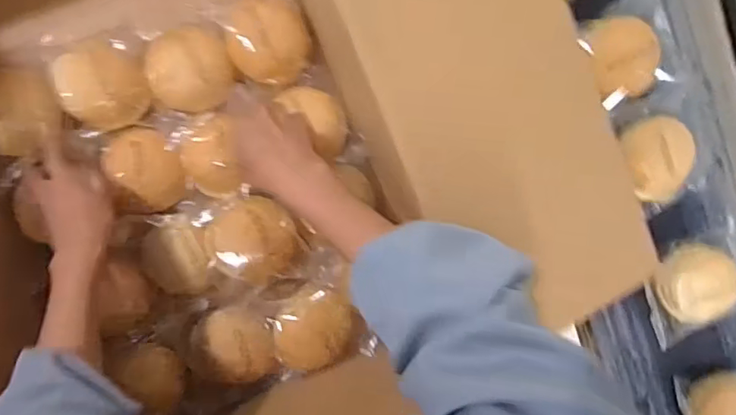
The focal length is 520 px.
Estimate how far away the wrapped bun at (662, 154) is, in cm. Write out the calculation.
Endpoints: (657, 115), (657, 204)
True span ≈ 11.2 cm
Apparent span = 204 - 115 = 89 px
Distance from the camera = focal length × true span / apparent span = 520 × 11.2 / 89 = 65.4 cm
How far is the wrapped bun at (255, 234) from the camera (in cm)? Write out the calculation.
Endpoints: (211, 261), (294, 220)
True span ≈ 10.7 cm
Apparent span = √((294 - 211)² + (261 - 220)²) = 93 px
Distance from the camera = focal length × true span / apparent span = 520 × 10.7 / 93 = 59.8 cm
